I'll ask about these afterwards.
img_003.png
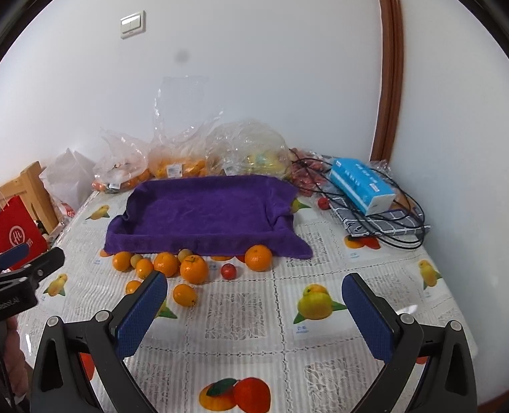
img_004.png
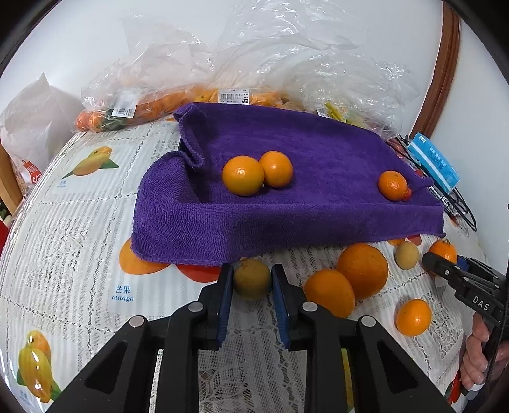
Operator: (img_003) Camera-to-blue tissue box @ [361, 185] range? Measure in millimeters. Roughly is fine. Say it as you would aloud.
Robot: three hundred ninety-six millimetres
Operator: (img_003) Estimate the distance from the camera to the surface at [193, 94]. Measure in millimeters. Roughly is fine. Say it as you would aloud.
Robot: four hundred seventeen millimetres
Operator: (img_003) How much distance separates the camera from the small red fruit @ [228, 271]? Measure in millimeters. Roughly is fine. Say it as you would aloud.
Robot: two hundred ninety-six millimetres
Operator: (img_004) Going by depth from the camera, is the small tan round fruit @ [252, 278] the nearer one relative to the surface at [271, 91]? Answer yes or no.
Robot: yes
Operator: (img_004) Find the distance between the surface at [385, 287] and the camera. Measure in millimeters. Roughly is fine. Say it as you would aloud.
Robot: one hundred thirty-four millimetres
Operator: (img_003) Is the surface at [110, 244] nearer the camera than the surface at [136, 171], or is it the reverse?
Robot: the surface at [110, 244]
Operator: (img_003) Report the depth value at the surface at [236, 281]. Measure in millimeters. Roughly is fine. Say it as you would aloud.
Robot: two hundred ninety-seven millimetres
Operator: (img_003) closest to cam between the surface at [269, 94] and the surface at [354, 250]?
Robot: the surface at [354, 250]
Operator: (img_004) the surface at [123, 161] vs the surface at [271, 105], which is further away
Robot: the surface at [271, 105]
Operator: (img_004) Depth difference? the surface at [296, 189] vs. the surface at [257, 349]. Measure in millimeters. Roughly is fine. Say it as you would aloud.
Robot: ninety millimetres
